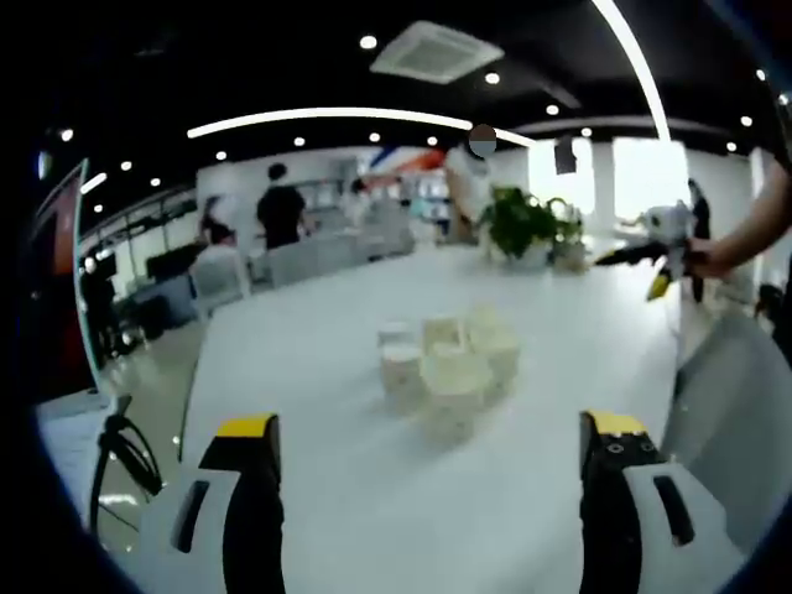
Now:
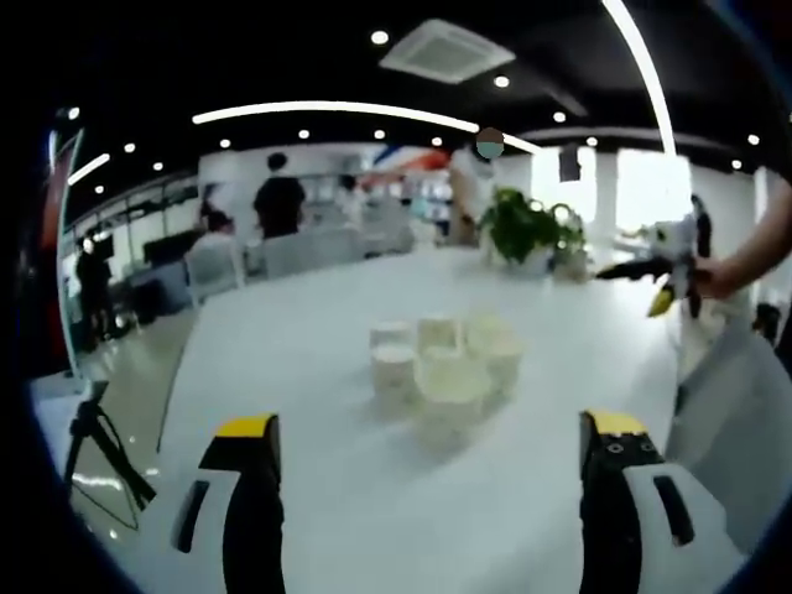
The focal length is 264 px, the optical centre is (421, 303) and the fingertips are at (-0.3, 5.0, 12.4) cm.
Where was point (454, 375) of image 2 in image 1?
[458, 370]
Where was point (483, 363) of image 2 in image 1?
[484, 357]
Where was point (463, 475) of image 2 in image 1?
[468, 466]
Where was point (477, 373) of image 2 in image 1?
[479, 367]
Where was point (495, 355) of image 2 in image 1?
[496, 350]
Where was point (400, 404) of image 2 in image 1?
[407, 399]
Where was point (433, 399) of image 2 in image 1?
[439, 392]
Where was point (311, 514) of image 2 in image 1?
[315, 513]
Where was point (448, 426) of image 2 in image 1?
[453, 418]
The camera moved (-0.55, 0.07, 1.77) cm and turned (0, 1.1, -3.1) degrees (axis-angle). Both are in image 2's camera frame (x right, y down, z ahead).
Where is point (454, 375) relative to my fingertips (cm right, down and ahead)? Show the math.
In image 1: (458, 370)
Lens distortion: small
Without the rotation = (458, 370) rotated by (0, -1.1, 3.1) degrees = (449, 372)
Disparity in x = 449 − 454 = -5 px, too small to triangulate
Depth by eye ≈ 27.1 cm
Right of the camera ≈ 3.5 cm
Down from the camera ≈ 7.6 cm
Offset = (right, down, depth) − fingertips = (3.5, 7.6, 27.1) − (-0.3, 5.0, 12.4) = (3.8, 2.6, 14.7) cm
Between the fingers? no
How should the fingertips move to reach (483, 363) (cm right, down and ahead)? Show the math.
In image 1: (484, 357)
Lens distortion: small
Without the rotation = (484, 357) rotated by (0, -1.1, 3.1) degrees = (476, 360)
Disparity in x = 476 − 483 = -7 px, too small to triangulate
Depth by eye ≈ 29.7 cm
Right of the camera ≈ 7.2 cm
Down from the camera ≈ 6.9 cm
Offset = (right, down, depth) − fingertips = (7.2, 6.9, 29.7) − (-0.3, 5.0, 12.4) = (7.5, 1.9, 17.3) cm
Between the fingers? no
